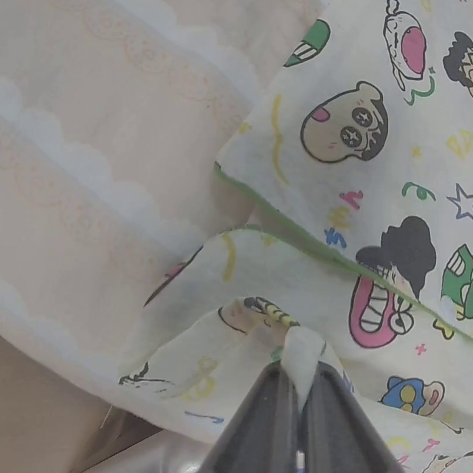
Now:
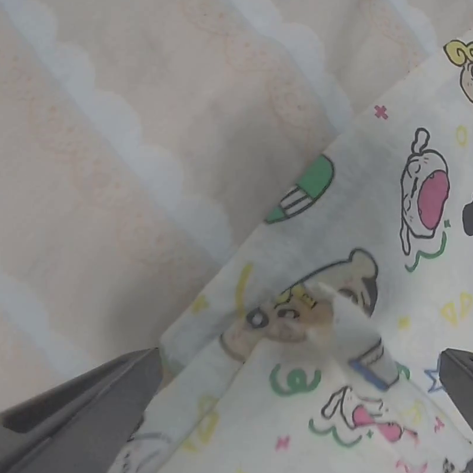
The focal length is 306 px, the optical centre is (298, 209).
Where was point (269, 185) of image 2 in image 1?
[282, 42]
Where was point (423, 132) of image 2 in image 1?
[393, 0]
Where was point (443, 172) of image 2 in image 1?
[417, 28]
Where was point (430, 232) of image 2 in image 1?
[419, 75]
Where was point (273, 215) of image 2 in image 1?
[290, 60]
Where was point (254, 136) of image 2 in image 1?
[263, 10]
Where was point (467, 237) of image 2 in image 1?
[453, 82]
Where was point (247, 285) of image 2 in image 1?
[280, 111]
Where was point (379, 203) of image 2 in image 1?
[370, 49]
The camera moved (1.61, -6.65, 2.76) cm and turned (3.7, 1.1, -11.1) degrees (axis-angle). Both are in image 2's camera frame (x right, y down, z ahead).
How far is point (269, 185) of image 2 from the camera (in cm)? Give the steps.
Same point in image 1: (282, 42)
Lens distortion: too large to triangulate
Depth: about 12.1 cm
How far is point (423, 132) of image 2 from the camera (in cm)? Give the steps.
Same point in image 1: (393, 0)
Lens distortion: too large to triangulate
Depth: about 14.4 cm
